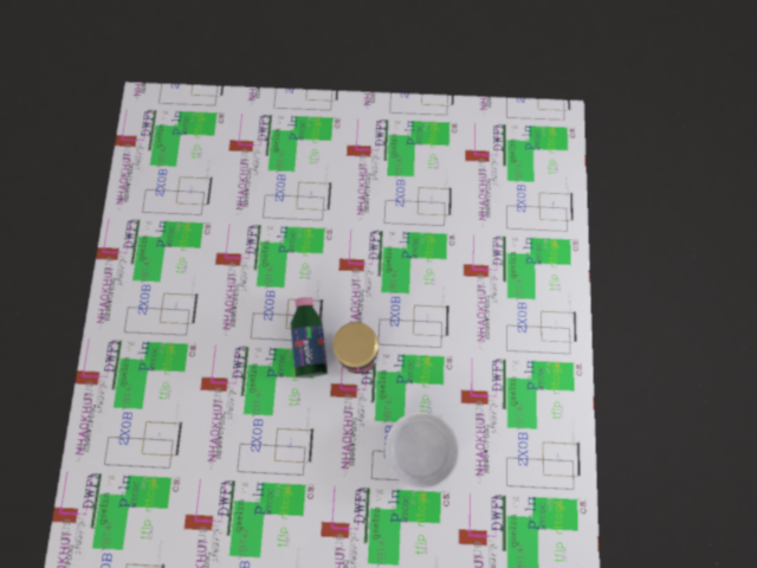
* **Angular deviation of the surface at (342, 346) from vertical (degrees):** 89
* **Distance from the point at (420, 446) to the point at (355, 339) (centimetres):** 21.6
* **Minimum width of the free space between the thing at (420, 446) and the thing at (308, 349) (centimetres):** 13.2
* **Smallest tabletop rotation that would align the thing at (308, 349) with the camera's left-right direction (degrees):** 83
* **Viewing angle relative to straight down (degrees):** 14
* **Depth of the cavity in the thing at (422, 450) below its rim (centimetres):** 4.2
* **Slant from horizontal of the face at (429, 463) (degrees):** 0
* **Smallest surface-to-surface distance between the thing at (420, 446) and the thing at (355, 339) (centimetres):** 9.1
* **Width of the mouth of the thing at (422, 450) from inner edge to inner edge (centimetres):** 10.7
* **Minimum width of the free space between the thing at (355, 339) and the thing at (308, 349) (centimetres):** 1.8
